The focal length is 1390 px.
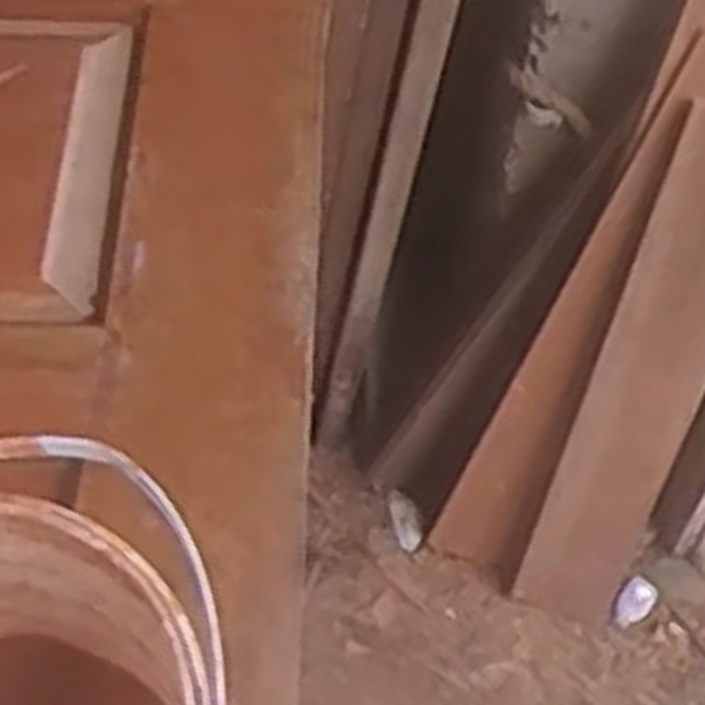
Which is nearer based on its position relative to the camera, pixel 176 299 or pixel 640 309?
pixel 176 299

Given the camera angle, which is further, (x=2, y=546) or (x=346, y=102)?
(x=346, y=102)

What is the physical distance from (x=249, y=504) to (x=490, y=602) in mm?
923

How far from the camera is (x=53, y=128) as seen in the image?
88.2cm

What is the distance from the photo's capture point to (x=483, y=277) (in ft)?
4.74

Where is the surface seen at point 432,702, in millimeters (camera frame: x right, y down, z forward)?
(87, 382, 1548)

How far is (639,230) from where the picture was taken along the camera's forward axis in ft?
4.32

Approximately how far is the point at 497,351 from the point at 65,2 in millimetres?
675

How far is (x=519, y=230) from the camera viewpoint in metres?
1.41

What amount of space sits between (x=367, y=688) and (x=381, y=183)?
22.35 inches

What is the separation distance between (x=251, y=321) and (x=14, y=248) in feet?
0.51

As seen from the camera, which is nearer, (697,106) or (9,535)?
(9,535)

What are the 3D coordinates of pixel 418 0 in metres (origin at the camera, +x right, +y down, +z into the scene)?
(0.056, -0.297, 1.167)

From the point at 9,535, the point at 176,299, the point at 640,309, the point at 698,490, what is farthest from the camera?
the point at 698,490

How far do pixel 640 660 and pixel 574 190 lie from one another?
1.857 ft

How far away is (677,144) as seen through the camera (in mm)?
1239

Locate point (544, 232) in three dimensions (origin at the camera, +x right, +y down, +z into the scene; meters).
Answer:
(0.192, -0.120, 1.393)

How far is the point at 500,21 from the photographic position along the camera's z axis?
4.199ft

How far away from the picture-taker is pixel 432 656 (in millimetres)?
1566

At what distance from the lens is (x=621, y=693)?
5.154ft

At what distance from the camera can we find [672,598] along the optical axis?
5.362ft

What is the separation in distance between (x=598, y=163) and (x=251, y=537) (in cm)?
72.7

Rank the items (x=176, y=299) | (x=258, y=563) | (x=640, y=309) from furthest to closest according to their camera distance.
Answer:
(x=640, y=309) → (x=176, y=299) → (x=258, y=563)
